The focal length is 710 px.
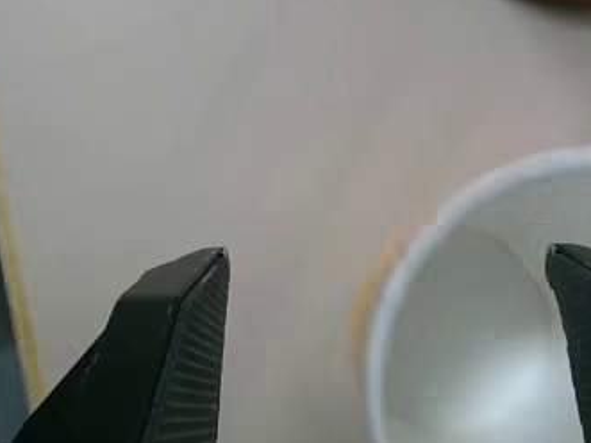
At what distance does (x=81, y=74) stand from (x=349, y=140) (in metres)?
0.073

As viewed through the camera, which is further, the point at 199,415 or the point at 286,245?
the point at 286,245

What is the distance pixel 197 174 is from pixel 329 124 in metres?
0.038

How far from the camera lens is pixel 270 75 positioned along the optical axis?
19.1 centimetres

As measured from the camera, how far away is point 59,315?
184 millimetres

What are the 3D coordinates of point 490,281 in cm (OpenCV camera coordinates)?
(5.3, 1.6, 18.9)

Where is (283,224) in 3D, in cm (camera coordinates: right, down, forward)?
(-0.3, 0.1, 19.0)

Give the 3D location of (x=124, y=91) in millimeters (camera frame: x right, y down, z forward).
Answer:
(-45, -34, 186)

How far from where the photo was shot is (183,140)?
0.617ft

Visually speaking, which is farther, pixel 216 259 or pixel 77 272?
pixel 77 272

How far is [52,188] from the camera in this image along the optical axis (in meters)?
0.185

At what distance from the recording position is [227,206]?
189 mm

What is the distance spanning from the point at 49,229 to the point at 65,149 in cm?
2.1

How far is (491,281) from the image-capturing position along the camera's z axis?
189 mm

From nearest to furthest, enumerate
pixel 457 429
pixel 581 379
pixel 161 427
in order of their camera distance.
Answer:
pixel 161 427 < pixel 581 379 < pixel 457 429

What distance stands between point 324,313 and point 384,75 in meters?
0.067

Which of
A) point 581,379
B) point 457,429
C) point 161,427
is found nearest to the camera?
point 161,427

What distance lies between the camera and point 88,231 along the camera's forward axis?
0.610ft

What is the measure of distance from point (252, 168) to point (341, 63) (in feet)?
0.126

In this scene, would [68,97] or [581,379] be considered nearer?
[581,379]

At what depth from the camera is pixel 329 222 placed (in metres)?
0.190

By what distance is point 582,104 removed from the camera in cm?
19.5

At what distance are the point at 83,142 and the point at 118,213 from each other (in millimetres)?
21
